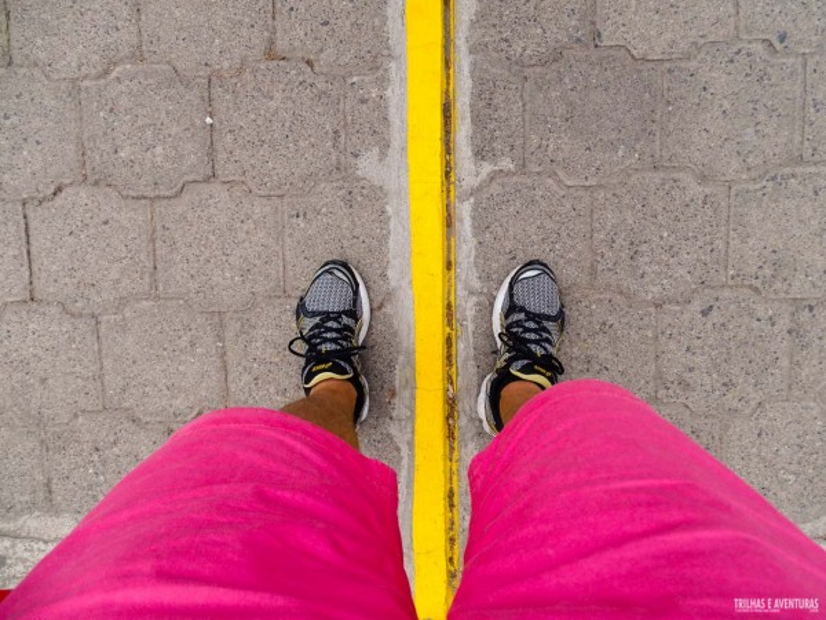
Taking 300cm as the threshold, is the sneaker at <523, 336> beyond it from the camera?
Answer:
no
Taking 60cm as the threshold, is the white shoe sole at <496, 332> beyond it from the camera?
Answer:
yes
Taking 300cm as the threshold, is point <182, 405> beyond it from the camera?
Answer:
no
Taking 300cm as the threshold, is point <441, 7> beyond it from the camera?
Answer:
no
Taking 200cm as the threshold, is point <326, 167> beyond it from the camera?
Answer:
no
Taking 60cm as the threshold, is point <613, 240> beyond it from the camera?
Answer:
yes
